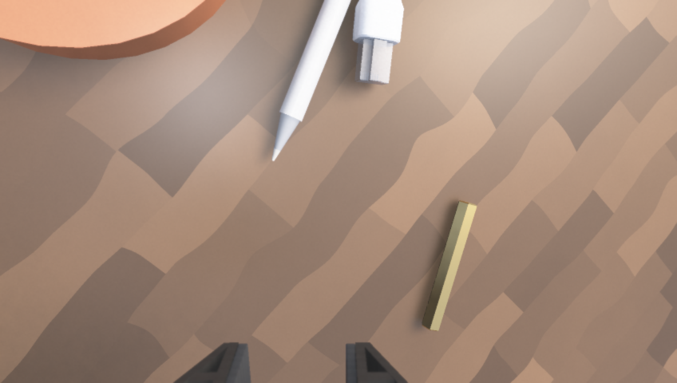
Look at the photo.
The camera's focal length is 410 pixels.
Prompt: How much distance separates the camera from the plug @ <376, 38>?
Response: 149 mm

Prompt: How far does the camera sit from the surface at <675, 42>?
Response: 201 mm

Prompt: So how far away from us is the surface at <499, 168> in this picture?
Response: 186 mm

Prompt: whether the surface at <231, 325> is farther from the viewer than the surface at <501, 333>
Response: no

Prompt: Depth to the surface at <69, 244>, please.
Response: 145 mm

